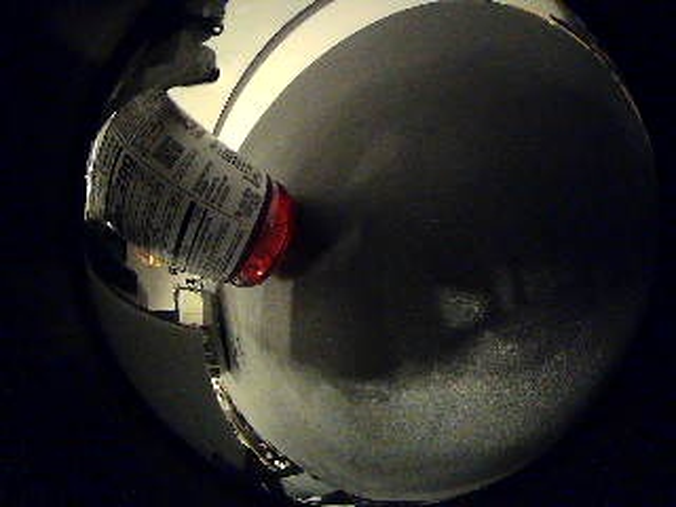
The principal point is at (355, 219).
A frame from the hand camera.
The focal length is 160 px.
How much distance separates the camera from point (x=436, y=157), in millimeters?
65 millimeters, roughly.
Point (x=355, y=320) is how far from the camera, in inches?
Depth: 2.4 inches.
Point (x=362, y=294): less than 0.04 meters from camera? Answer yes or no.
No.
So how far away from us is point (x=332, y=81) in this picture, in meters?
Point (x=332, y=81) sits about 0.172 meters away.
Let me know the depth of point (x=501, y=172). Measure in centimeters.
Approximately 4.8 centimeters.
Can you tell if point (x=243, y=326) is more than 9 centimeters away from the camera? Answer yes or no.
Yes.
